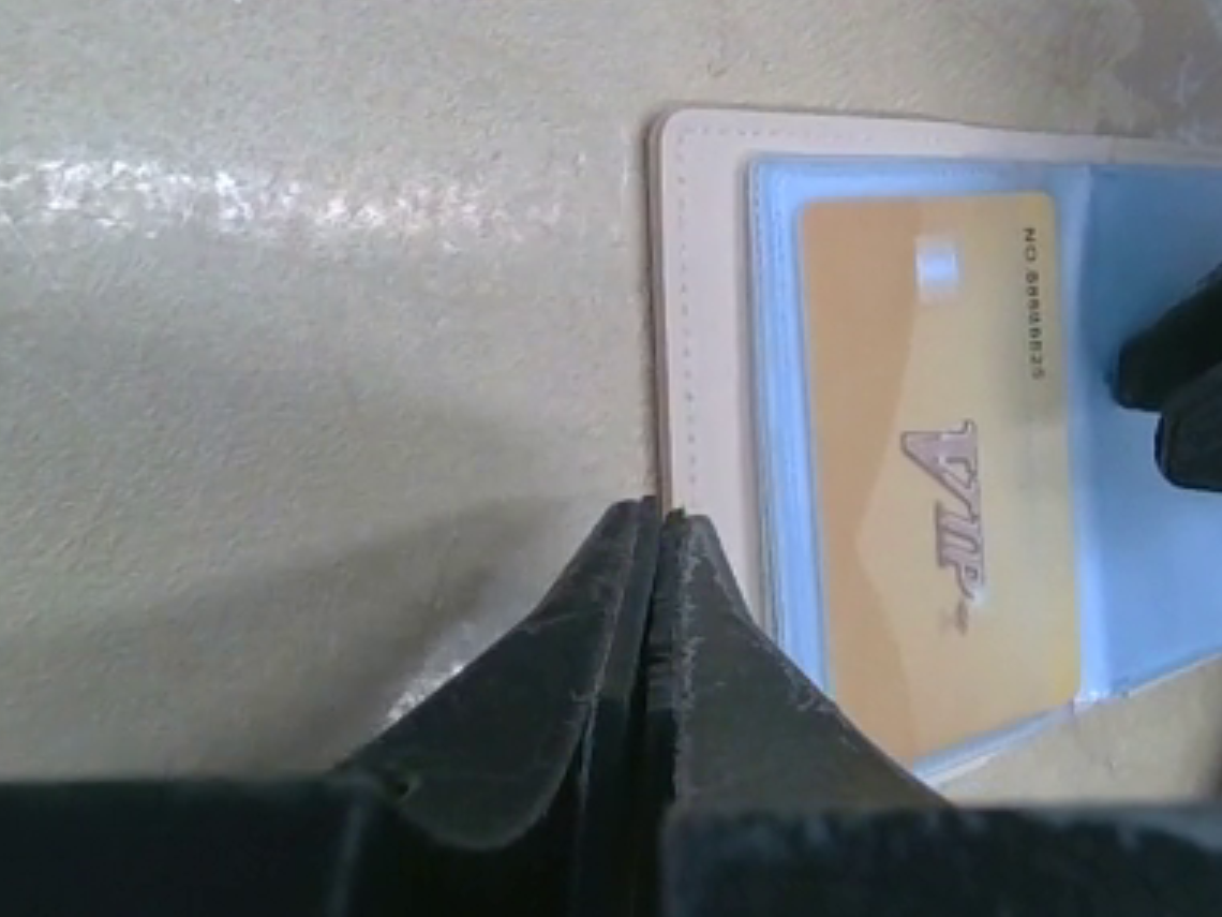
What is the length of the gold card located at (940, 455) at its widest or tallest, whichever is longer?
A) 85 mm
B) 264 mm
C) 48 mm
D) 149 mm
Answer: A) 85 mm
